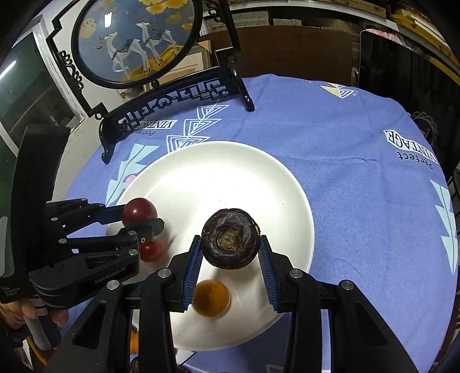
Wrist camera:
breadth of the dark brown round fruit at pixel (230, 235) = 3.7 cm.
the dark brown round fruit at pixel (230, 235) distance from viewpoint = 10.8 cm.
the small orange at pixel (211, 297) distance from viewpoint = 13.2 cm.
